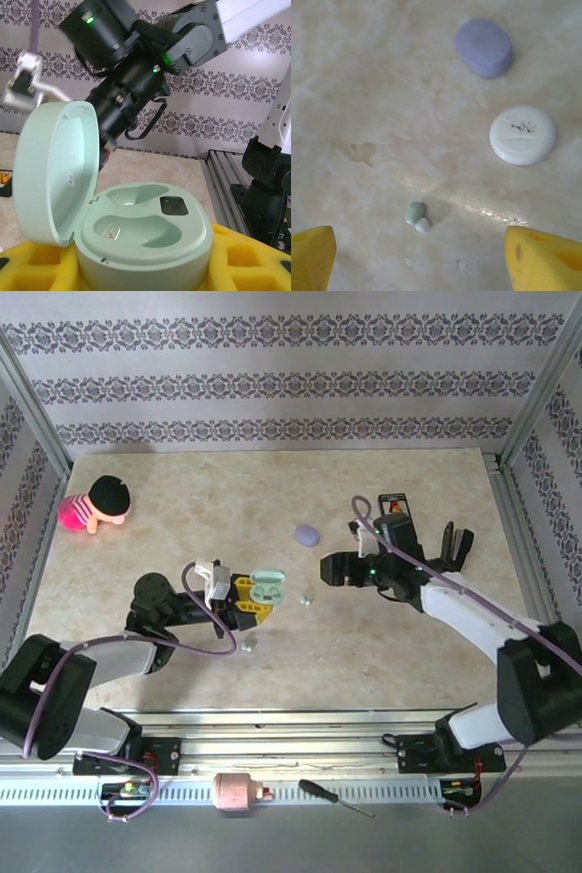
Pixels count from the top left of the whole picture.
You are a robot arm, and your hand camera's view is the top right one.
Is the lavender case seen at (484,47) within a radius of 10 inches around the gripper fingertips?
Yes.
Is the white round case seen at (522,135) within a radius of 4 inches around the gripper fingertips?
No.
